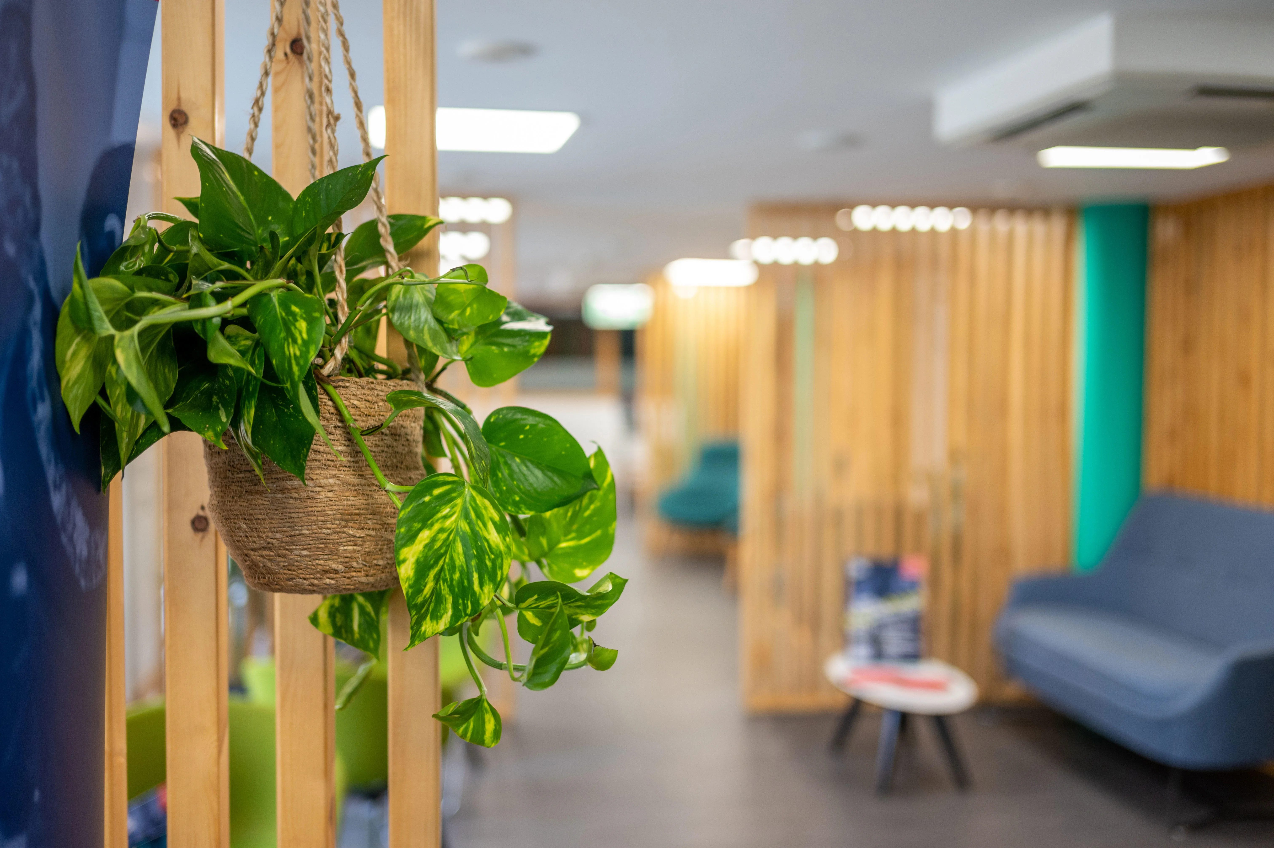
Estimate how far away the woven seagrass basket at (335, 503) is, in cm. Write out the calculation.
Edge pixels: (207, 474), (425, 474)
True size: about 23.4 cm
Size in pixels = 425 - 207 = 218 px
Focal length: about 920 px
Depth = focal length * true size / size in pixels = 920 * 23.4 / 218 = 98.8 cm
